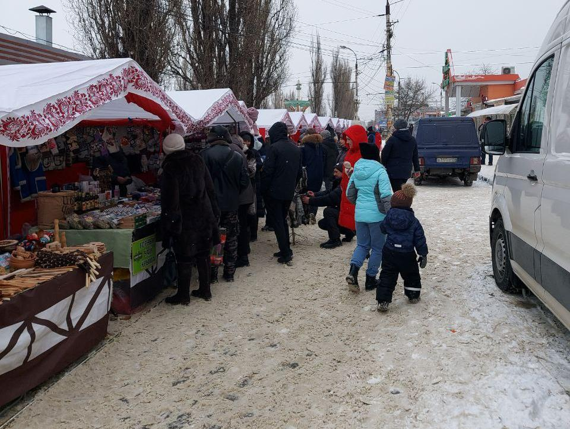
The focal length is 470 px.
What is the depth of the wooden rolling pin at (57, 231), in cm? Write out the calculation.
Opposite edges: (56, 219), (56, 242)
True size ≈ 22.5 cm
Apparent size = 242 - 219 = 23 px
Depth = focal length × true size / apparent size = 470 × 22.5 / 23 = 459.8 cm
